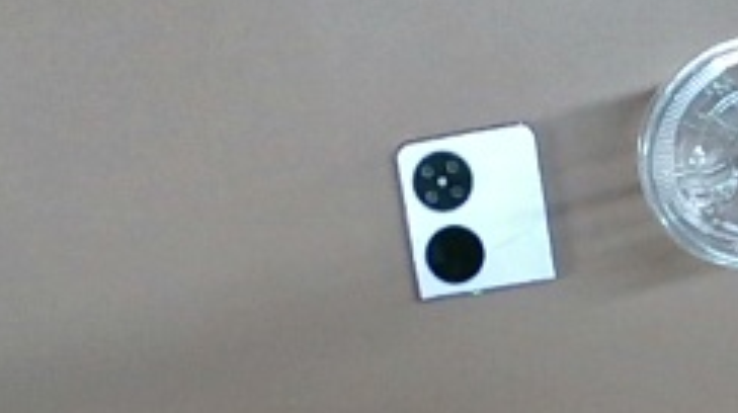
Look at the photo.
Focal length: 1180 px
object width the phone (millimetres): 77
